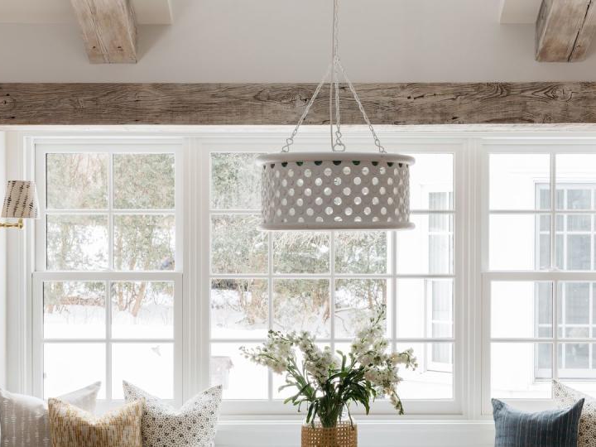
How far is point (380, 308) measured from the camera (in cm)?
305

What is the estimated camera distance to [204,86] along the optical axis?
2.96m

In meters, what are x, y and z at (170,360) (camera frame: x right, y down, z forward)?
(-0.68, 0.73, 3.56)

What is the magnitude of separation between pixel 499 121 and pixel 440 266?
3.06 feet

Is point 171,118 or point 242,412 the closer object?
point 171,118

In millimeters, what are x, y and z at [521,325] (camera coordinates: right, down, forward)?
(1197, 547, 3492)

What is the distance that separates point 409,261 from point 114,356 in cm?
164

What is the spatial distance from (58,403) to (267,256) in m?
1.22

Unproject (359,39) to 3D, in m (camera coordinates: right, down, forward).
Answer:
(0.28, -0.83, 2.97)

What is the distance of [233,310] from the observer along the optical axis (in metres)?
3.56

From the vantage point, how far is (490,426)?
337 centimetres

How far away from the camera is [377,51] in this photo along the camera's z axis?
296 centimetres

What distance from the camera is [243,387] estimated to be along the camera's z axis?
3.55m

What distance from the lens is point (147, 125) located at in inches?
117

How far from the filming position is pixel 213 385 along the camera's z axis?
3.55 meters

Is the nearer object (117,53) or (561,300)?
(117,53)

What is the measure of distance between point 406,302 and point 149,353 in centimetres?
139

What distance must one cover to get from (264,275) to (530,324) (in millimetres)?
1443

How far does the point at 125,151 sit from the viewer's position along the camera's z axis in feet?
11.6

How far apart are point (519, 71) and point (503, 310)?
50.8 inches
